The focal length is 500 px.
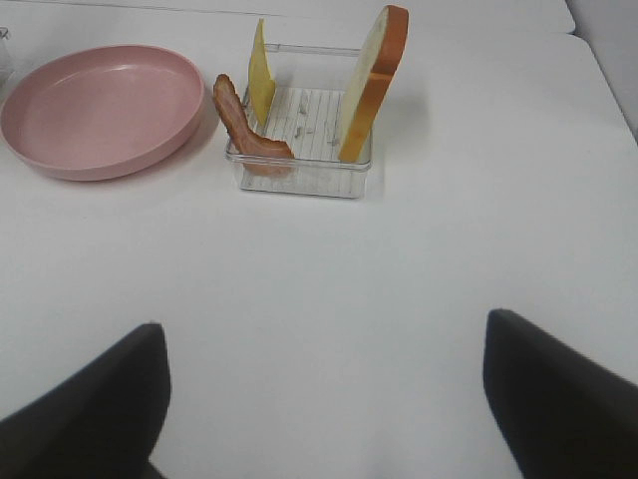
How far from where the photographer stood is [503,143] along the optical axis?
533 mm

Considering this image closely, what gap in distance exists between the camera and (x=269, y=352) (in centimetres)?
37.8

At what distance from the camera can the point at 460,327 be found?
39.2 centimetres

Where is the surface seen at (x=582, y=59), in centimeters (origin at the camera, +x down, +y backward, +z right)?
(-20.3, -63.4, 33.2)

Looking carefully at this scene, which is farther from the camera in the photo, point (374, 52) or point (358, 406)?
point (374, 52)

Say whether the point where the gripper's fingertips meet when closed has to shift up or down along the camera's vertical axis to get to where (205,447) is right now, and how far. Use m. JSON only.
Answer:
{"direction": "down", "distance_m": 0.120}

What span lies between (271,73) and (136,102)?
15.7 cm

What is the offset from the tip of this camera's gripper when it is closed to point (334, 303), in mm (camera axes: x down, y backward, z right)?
(36, -285, 13)

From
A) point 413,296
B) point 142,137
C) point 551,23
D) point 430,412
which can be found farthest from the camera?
point 551,23

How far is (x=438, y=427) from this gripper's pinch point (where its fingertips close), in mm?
262

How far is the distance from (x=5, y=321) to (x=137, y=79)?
1.030ft

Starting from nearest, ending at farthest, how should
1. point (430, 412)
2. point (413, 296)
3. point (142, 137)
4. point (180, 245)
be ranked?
point (430, 412) < point (413, 296) < point (180, 245) < point (142, 137)

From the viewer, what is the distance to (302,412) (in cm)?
34.9

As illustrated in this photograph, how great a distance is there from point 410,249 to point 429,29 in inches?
14.82

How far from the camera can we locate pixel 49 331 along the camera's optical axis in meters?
0.389

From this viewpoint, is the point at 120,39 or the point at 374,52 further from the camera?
the point at 120,39

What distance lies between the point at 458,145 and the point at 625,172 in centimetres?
16.5

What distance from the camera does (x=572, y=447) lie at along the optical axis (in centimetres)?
8.5

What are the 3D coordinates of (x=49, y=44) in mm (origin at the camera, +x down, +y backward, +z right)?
(-227, -648, -347)

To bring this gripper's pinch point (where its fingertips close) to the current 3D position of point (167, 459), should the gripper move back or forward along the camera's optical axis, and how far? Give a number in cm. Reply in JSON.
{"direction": "forward", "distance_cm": 21.0}

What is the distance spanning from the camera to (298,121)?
55.4cm

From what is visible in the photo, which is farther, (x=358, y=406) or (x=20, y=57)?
(x=20, y=57)

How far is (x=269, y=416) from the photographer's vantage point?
34.8 centimetres

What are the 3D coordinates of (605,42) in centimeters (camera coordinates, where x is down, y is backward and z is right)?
(-21.9, -61.8, 35.3)

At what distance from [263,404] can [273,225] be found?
0.539 feet

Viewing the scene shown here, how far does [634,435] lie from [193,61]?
24.97 inches

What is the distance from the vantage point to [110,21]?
685 millimetres
